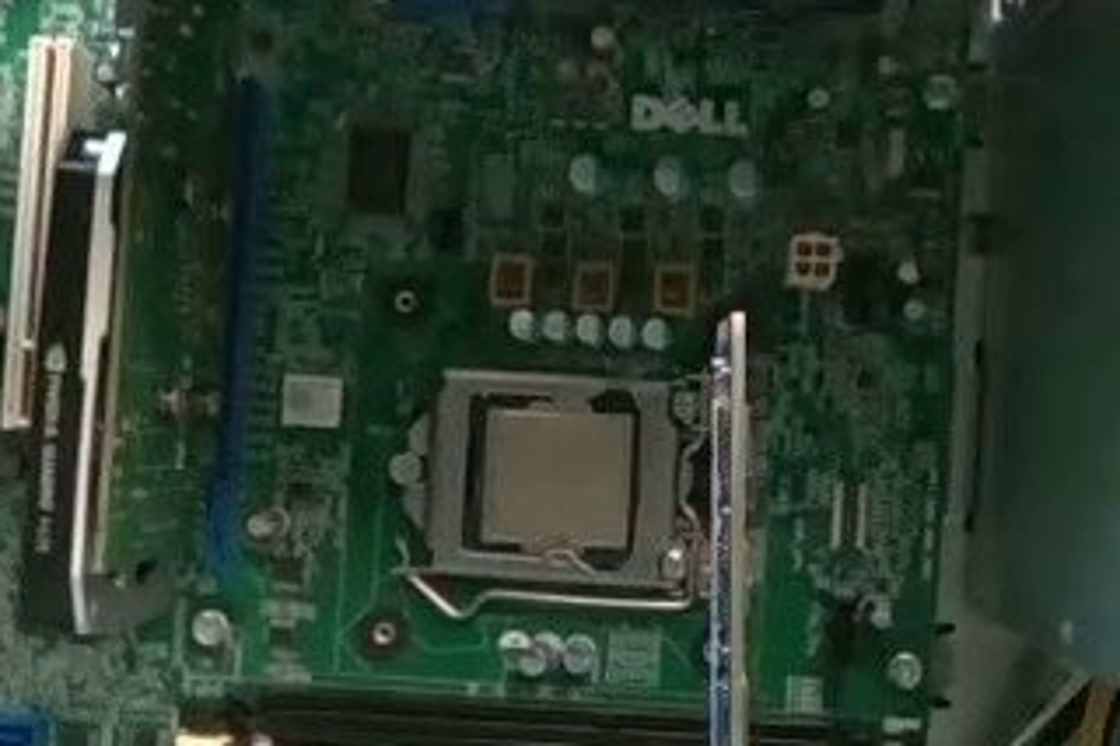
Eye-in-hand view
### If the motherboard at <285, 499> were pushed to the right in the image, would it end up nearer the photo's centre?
yes

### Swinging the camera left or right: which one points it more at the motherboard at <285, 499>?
left

